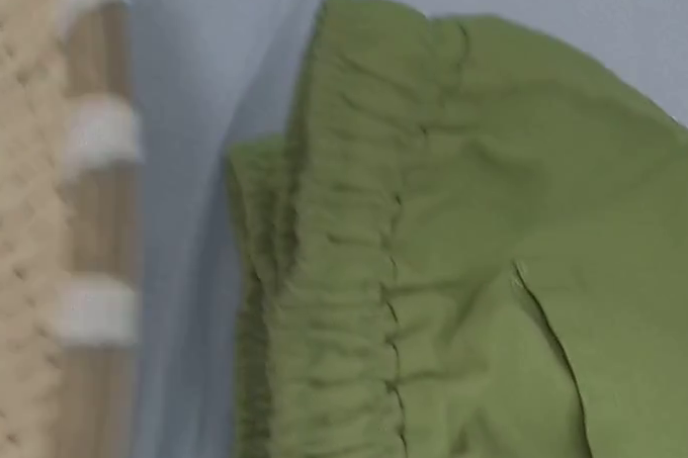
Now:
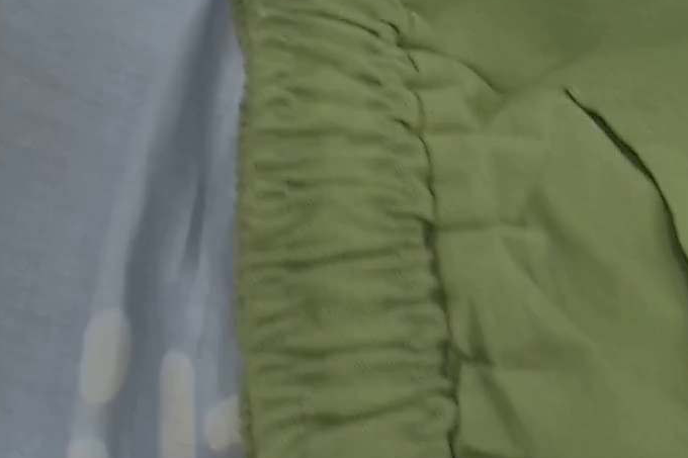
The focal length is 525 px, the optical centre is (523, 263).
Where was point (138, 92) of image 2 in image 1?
[151, 298]
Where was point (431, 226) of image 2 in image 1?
out of view
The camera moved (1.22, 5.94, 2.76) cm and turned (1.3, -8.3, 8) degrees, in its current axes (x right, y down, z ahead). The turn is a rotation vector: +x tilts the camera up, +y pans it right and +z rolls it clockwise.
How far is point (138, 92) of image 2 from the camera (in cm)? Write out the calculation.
Match in image 1: (151, 298)
Lens distortion: too large to triangulate
Depth ≈ 9.5 cm
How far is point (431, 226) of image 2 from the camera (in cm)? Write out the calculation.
Match in image 1: out of view, so can't triangulate
Depth ≈ 8.7 cm
